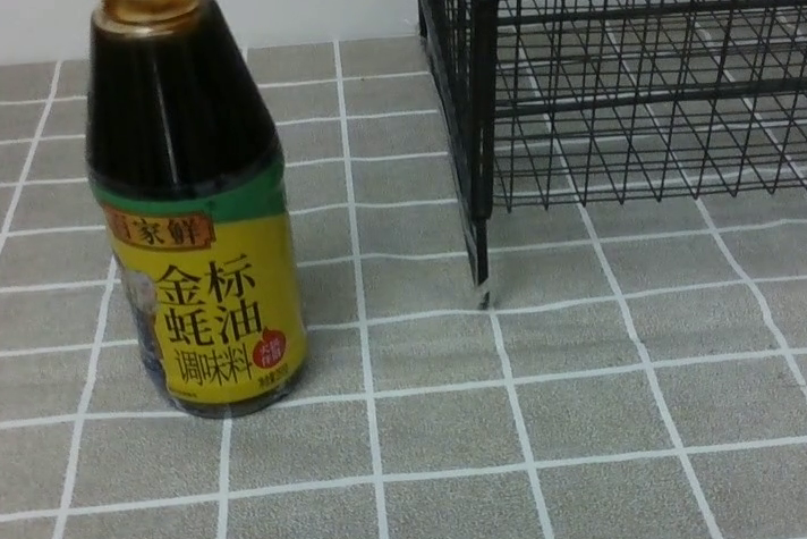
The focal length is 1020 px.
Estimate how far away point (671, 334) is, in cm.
37.7
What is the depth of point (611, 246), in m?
0.419
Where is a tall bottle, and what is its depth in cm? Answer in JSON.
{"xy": [183, 144], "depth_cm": 27.8}
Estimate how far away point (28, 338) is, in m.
0.384
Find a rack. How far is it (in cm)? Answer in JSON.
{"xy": [727, 121], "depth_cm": 49.2}
